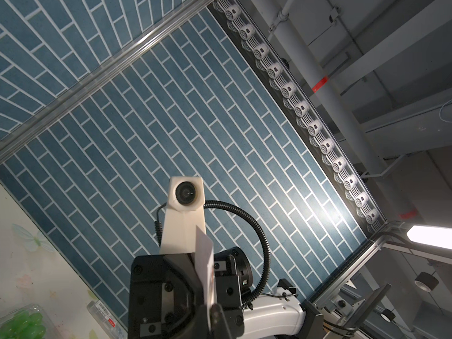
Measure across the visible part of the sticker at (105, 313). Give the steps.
True size ≈ 7.9 cm
Edge pixels: (97, 301), (115, 326)
Size in the image = sqrt((115 - 97)^2 + (326 - 301)^2) = 31 px
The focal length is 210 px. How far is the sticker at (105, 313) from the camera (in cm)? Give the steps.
Distance from the camera = focal length * true size / size in the image = 210 * 7.9 / 31 = 53.5 cm
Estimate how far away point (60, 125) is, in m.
0.611
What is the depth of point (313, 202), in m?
0.709
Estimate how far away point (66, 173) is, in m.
0.615
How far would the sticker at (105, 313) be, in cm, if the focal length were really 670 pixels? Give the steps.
Distance from the camera = focal length * true size / size in the image = 670 * 7.9 / 31 = 170.7 cm
